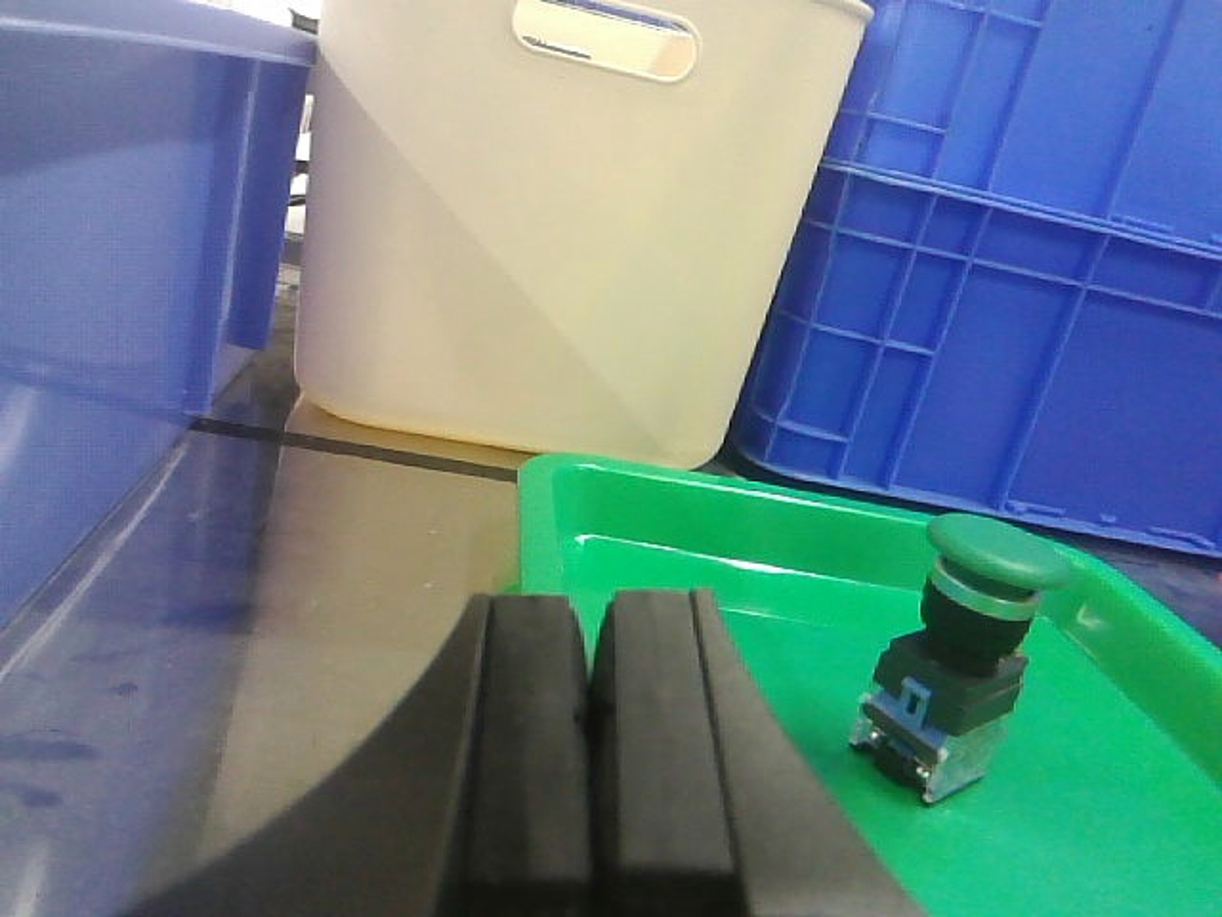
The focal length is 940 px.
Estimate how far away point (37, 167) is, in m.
0.212
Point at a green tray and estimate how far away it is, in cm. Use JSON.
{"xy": [631, 518], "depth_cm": 38.6}
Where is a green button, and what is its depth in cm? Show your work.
Position in the image: (965, 652)
Endpoints: (906, 783), (1009, 526)
Apparent span = √((1009 - 906)² + (783 - 526)²) = 277 px
Actual span ≈ 7.8 cm
Distance = focal length × actual span / apparent span = 940 × 7.8 / 277 = 26.5 cm
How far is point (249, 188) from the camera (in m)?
0.409
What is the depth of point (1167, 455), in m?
0.517
